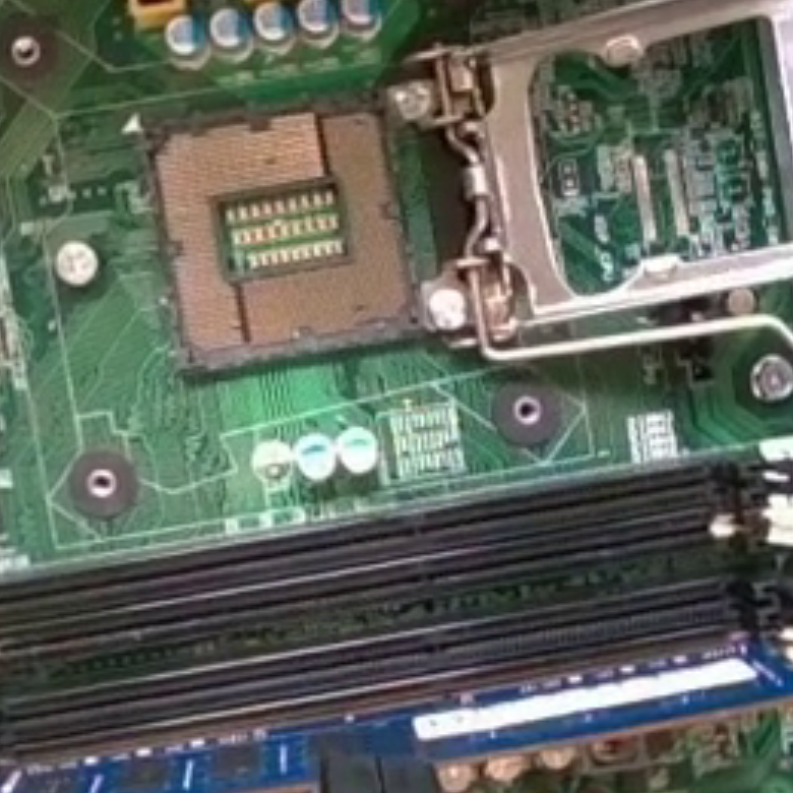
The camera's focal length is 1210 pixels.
For a person standing where the camera is and facing the same way, which hand, left or right, is farther from the CPU socket?
A: left
B: right
B
A horizontal scan of the image sees the ram before the CPU socket. At which edge, left or right, does the scan finish?
A: right
B: left
B
Suppose the picture is rotated 270 degrees counterclockwise. Is the ram then in the bottom or top half?
A: bottom
B: top
A
